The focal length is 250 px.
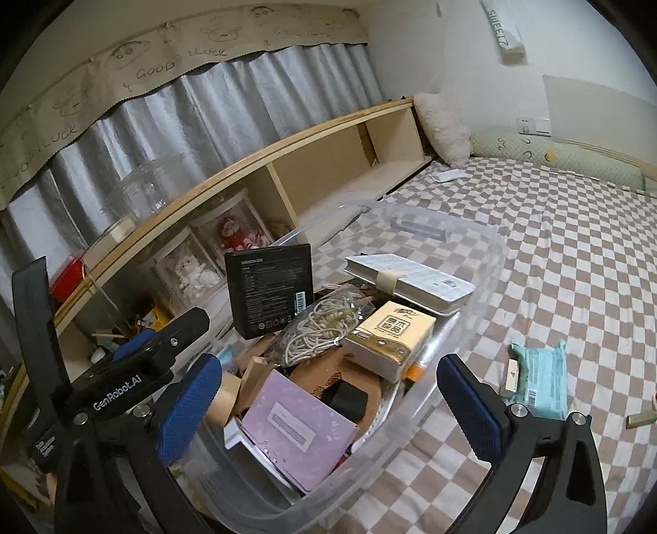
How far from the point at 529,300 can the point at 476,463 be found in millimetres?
307

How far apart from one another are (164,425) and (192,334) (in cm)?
9.0

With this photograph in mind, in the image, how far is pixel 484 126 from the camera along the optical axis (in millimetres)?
920

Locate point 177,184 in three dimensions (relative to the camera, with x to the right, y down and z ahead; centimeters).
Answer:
(-34.3, -19.4, 48.7)

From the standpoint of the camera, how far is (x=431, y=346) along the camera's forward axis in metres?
0.228

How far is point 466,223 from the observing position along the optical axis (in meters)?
0.282

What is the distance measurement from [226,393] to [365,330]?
0.506ft

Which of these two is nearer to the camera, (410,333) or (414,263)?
(410,333)

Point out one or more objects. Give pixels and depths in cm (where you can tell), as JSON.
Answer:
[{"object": "checked bed", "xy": [555, 254]}, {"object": "teal packet", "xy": [538, 380], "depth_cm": 22.1}]

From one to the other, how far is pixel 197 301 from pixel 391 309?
19.70 inches

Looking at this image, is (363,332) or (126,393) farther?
(363,332)

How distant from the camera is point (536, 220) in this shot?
1.684ft

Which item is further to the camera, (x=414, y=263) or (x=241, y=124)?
(x=241, y=124)

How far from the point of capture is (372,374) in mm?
193

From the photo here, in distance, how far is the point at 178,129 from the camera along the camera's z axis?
624mm

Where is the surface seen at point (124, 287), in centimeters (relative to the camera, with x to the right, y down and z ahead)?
(-59.8, 4.7, 56.9)

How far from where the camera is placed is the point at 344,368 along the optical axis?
0.684ft

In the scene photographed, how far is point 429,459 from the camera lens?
232 millimetres
